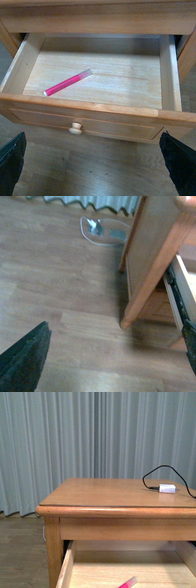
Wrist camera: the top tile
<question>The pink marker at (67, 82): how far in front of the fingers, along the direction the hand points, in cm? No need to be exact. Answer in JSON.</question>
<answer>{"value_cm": 29}</answer>
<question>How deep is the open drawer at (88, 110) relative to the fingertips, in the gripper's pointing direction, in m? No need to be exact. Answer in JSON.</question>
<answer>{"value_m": 0.14}</answer>
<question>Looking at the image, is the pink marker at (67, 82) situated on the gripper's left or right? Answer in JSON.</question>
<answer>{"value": "left"}</answer>
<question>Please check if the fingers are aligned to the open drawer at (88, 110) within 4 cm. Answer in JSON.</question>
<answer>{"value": false}</answer>
